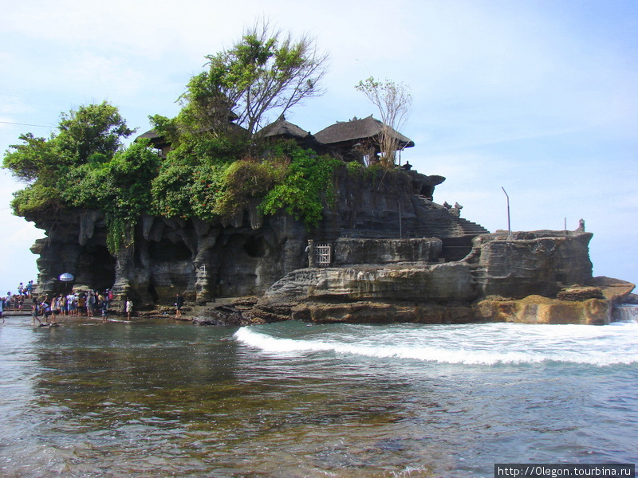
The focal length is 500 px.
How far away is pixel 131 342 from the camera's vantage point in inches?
576

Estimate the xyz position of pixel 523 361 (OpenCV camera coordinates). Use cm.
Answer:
(416, 249, 1017)

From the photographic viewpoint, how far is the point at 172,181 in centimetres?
2414

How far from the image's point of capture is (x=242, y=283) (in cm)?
2505

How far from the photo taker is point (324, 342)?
43.9 feet

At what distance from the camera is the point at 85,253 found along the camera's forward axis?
28484 millimetres

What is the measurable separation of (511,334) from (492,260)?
4.28 meters

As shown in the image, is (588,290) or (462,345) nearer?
(462,345)

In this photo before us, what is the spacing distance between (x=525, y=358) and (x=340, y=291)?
924 centimetres

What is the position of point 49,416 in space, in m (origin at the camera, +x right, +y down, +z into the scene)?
(-3.42, 2.25, 6.34)

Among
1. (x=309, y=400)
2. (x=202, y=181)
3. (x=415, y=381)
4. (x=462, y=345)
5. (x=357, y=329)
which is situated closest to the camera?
(x=309, y=400)

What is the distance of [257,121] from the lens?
25938 millimetres

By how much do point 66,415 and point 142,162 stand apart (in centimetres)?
2081

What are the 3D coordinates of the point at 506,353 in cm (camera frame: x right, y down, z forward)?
(414, 252, 1102)

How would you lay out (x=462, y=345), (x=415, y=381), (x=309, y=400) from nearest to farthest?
(x=309, y=400), (x=415, y=381), (x=462, y=345)

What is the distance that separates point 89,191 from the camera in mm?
25891

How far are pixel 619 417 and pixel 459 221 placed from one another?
20921mm

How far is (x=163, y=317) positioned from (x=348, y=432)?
20563 millimetres

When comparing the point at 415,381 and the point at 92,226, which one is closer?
the point at 415,381

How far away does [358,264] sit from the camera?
20844mm

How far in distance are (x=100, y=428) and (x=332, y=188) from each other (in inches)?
734

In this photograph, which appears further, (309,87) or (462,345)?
(309,87)

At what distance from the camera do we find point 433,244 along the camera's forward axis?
2033cm
